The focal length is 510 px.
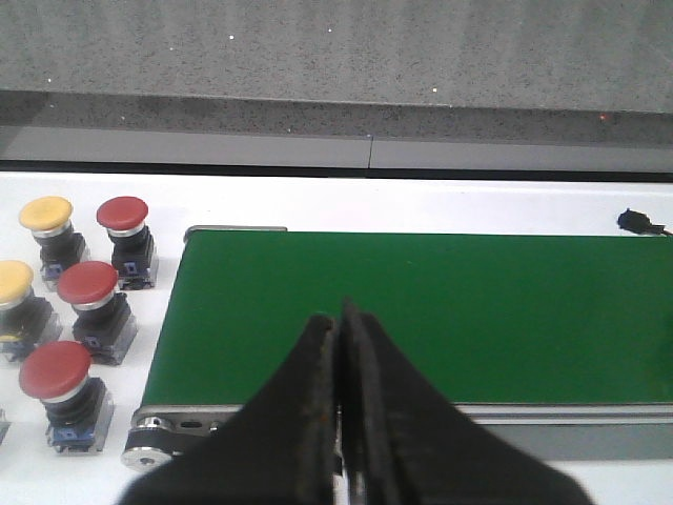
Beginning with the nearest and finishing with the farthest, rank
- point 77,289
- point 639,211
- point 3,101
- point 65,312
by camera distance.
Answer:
1. point 77,289
2. point 65,312
3. point 3,101
4. point 639,211

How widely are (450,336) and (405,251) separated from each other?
0.081m

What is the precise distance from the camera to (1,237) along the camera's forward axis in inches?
19.22

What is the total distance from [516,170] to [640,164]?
0.474ft

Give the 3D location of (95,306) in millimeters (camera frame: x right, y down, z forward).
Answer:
(-166, 53, 355)

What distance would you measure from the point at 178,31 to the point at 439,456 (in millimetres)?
658

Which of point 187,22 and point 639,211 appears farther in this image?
point 187,22

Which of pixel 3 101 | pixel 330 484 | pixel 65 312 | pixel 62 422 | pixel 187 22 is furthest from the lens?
pixel 187 22

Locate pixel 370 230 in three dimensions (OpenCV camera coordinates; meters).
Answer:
(0.034, 0.002, 0.521)

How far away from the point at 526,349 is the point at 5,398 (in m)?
0.364

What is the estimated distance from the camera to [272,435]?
0.067 metres

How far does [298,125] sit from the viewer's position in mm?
539

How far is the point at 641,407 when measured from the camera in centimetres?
31.2

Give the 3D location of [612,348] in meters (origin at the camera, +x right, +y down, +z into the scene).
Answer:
(0.180, 0.078, 0.341)

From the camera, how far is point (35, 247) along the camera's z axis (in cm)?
48.0

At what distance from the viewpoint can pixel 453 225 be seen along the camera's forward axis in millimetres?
534

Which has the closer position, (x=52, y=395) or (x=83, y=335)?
(x=52, y=395)

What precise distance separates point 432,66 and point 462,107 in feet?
0.305

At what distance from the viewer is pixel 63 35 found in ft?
1.969

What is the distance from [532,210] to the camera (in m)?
0.560

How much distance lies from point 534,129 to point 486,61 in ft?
0.387

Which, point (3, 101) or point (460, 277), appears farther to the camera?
point (3, 101)

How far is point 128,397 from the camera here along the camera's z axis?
37.6 cm
